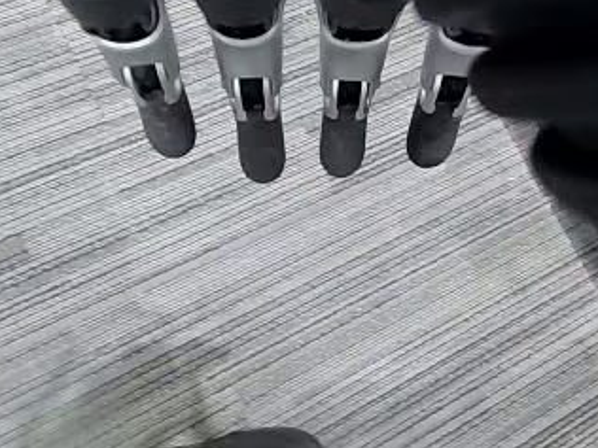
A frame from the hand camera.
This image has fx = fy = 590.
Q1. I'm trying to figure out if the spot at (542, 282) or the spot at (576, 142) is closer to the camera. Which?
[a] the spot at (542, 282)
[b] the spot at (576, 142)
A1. [b]

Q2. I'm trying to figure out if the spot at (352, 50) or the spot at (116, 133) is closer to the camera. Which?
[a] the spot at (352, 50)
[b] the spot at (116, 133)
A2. [a]

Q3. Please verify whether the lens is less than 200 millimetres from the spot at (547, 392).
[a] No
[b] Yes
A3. [a]

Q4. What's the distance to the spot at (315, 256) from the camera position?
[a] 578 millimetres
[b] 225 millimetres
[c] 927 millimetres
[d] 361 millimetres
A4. [a]

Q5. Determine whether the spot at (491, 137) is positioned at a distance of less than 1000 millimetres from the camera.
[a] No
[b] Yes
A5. [b]

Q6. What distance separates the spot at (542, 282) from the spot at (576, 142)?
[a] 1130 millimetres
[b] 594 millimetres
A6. [b]

